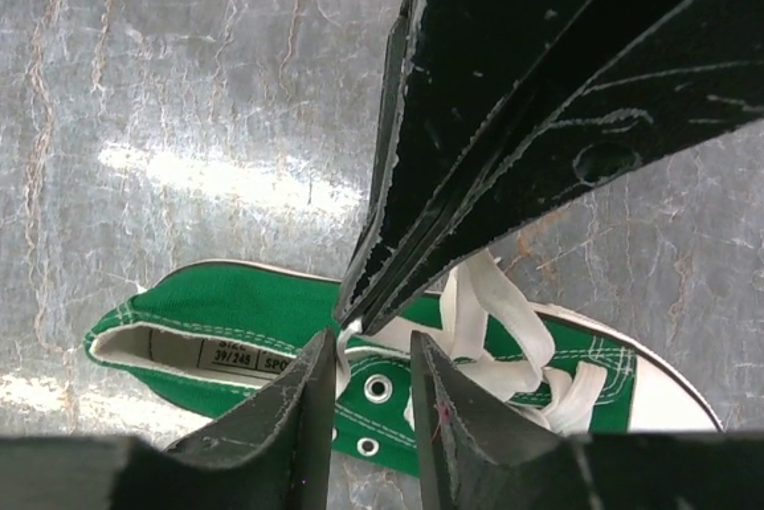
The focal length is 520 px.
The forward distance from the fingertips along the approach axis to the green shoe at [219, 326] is 3 centimetres.
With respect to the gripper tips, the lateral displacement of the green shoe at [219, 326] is 6 centimetres left.
